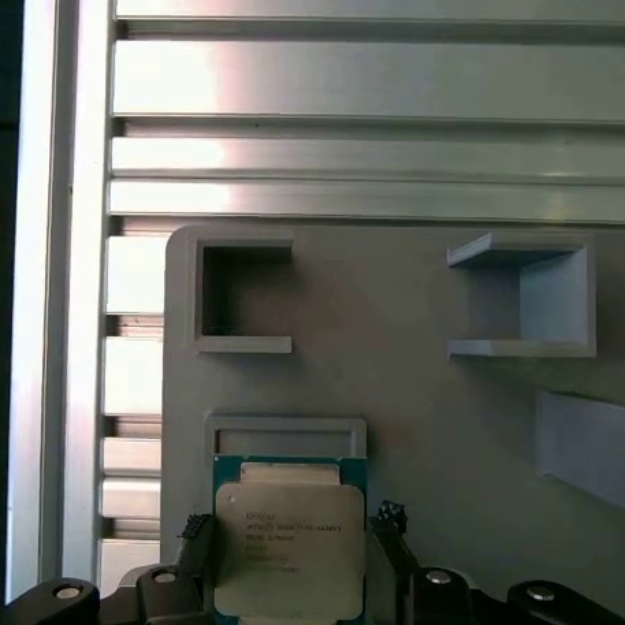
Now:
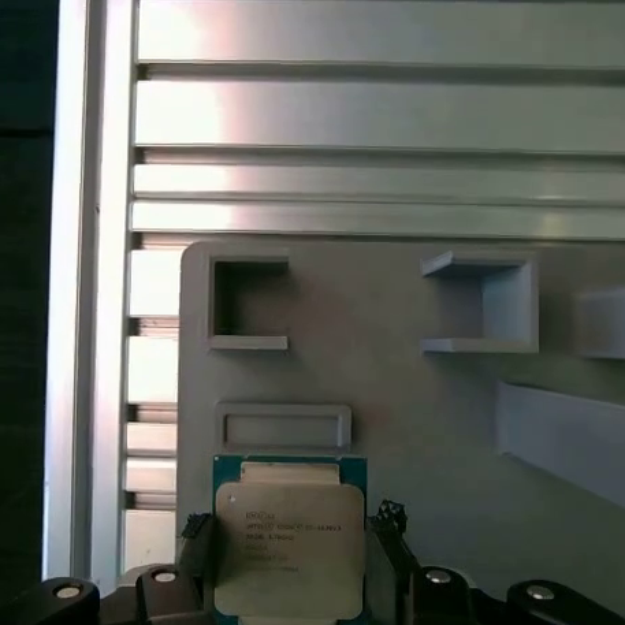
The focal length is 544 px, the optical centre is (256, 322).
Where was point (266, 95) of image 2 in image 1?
[264, 56]
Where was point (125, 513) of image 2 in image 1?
[100, 542]
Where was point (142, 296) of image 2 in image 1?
[122, 289]
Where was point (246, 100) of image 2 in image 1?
[242, 62]
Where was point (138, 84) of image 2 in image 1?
[117, 44]
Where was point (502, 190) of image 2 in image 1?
[540, 167]
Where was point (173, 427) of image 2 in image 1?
[156, 442]
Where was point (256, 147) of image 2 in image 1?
[253, 116]
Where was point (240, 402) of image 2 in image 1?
[234, 415]
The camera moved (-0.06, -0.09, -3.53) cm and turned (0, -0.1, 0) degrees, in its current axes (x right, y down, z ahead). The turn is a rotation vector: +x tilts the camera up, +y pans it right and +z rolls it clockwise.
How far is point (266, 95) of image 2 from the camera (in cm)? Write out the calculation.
In image 1: (264, 56)
Lens distortion: small
With the camera's turn undone = (264, 56) rotated by (0, 0.1, 0) degrees = (265, 56)
Parallax in y = 56 - 95 = -39 px
Pixels from centre = 56 - 322 = -266 px
Depth = (focal length * move down - pixels from centre * move ahead) / parallax = (544 * (-0.09) - (-266) * (-3.53)) / (-39) = (-48.96 - 938.98) / (-39) = -987.94 / (-39) = 25.3 cm
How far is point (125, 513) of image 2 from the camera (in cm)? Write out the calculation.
In image 1: (100, 542)
Lens distortion: small
With the camera's turn undone = (100, 542) rotated by (0, 0.1, 0) degrees = (101, 542)
Parallax in y = 542 - 513 = 29 px
Pixels from centre = 542 - 322 = 220 px
Depth = (focal length * move down - pixels from centre * move ahead) / parallax = (544 * (-0.09) - 220 * (-3.53)) / 29 = (-48.96 - (-776.6)) / 29 = 727.64 / 29 = 25.1 cm
